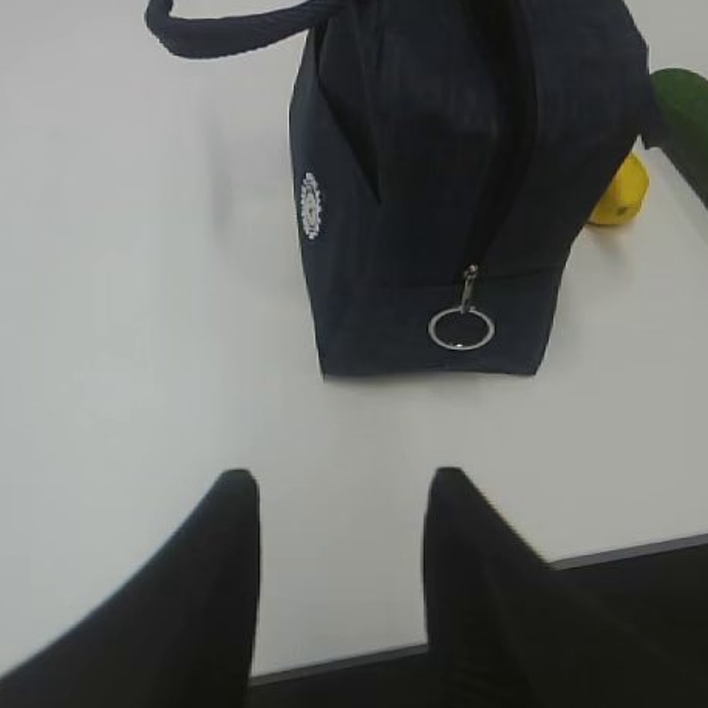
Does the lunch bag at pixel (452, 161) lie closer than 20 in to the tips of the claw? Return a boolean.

True

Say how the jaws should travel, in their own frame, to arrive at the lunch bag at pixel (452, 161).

Right: 1.8 in, then up: 0.9 in, then forward: 8.1 in

